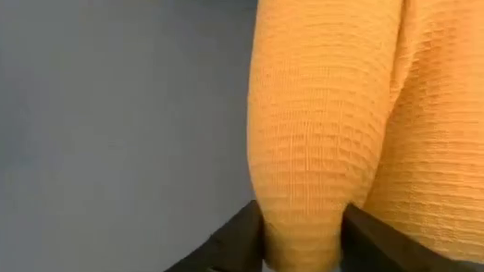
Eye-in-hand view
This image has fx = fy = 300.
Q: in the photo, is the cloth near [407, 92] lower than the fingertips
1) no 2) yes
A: 1) no
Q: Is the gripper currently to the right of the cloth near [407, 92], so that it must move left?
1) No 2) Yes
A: 1) No
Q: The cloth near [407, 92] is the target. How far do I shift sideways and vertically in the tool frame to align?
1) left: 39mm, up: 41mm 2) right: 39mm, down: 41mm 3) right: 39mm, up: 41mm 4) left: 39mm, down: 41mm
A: 3) right: 39mm, up: 41mm
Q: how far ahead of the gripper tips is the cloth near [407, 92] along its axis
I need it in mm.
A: 16mm
